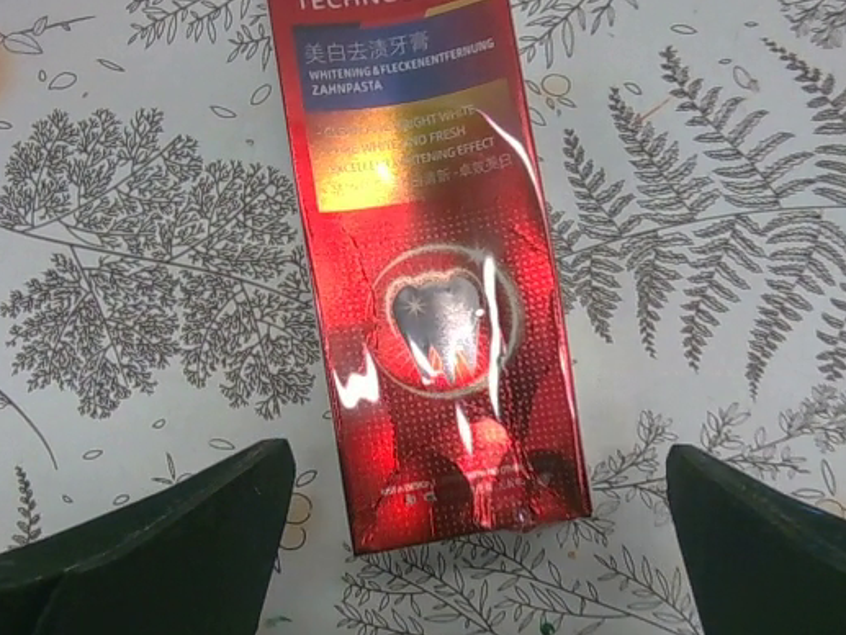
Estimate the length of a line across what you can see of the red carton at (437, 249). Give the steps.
Actual size ~ 5.4 cm
Edge pixels: (311, 270), (549, 232)
Size in pixels = sqrt((549 - 311)**2 + (270 - 232)**2) = 241 px
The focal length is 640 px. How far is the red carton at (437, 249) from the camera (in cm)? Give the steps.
Depth = focal length * actual size / size in pixels = 640 * 5.4 / 241 = 14.3 cm
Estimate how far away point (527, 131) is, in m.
0.144
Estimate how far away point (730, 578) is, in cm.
11.3
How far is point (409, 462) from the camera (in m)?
0.141
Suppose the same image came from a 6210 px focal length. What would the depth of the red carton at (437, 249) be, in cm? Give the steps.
Depth = focal length * actual size / size in pixels = 6210 * 5.4 / 241 = 139.1 cm
